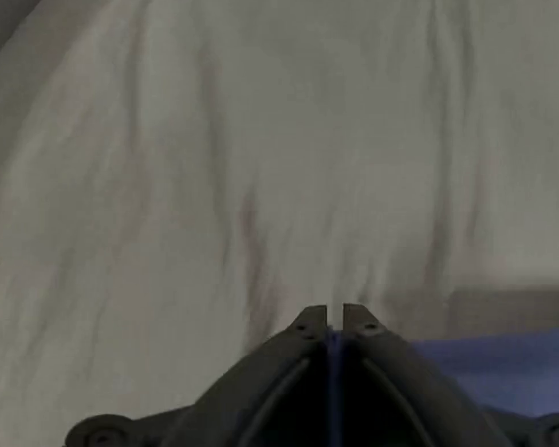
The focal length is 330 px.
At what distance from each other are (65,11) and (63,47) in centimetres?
10.2

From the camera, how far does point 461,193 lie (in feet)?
0.558

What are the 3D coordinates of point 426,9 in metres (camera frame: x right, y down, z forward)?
(0.125, -0.187, 0.222)

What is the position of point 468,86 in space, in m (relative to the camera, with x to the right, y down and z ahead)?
(0.134, -0.097, 0.191)

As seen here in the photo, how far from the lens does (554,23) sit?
204mm

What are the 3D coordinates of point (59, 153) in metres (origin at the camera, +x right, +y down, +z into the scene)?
(-0.178, -0.048, 0.222)

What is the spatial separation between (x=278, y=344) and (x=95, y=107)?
241 mm

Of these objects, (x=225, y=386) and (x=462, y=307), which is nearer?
(x=225, y=386)

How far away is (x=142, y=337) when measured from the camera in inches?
6.73

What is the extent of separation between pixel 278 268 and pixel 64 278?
0.474 feet

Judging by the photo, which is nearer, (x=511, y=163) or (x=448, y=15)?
(x=511, y=163)

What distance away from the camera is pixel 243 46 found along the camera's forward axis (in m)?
0.228

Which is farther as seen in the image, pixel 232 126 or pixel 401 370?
pixel 232 126

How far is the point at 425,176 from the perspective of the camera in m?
0.176

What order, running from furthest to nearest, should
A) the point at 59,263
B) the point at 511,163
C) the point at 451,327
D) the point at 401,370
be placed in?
1. the point at 59,263
2. the point at 511,163
3. the point at 451,327
4. the point at 401,370

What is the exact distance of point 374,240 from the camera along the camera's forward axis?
0.170 metres

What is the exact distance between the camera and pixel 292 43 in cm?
22.2

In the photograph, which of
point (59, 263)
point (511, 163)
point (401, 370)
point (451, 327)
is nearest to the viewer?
point (401, 370)

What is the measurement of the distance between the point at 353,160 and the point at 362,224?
40mm

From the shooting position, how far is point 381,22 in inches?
8.68

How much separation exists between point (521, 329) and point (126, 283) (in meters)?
0.225

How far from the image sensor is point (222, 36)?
23.5 centimetres

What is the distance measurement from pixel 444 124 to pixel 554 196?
0.296 ft
